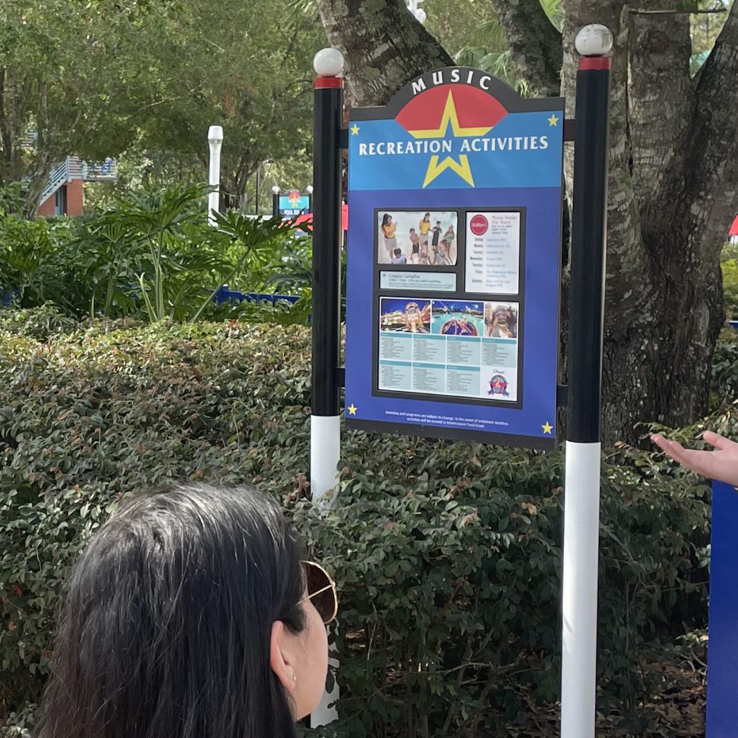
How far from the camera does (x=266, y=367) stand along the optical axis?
6.51 meters

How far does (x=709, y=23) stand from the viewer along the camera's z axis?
36613mm

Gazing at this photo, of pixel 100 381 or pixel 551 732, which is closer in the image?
pixel 551 732

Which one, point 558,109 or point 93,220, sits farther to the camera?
point 93,220

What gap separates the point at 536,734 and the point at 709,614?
1.61m

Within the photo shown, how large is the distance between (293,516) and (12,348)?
293 centimetres

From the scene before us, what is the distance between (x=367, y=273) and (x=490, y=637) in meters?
1.15

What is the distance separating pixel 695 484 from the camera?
16.5 ft

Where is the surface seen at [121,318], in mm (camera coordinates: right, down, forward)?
(-2042, -417, 12794)

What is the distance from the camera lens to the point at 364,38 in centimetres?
658

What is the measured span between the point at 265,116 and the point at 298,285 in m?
26.7

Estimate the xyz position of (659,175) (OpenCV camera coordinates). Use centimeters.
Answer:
(122, -82, 664)

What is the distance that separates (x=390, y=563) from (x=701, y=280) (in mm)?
3123

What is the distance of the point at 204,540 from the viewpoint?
5.21ft

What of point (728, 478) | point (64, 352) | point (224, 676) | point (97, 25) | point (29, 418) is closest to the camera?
point (224, 676)

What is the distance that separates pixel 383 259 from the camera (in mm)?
4674

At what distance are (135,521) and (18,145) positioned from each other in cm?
3989

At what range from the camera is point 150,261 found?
13.6m

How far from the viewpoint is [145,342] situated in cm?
741

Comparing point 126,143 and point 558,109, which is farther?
point 126,143

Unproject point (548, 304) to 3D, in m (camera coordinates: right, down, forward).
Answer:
(0.49, -0.18, 4.29)

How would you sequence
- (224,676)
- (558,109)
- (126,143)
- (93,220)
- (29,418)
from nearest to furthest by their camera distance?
(224,676), (558,109), (29,418), (93,220), (126,143)

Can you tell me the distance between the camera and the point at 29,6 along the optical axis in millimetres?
31707
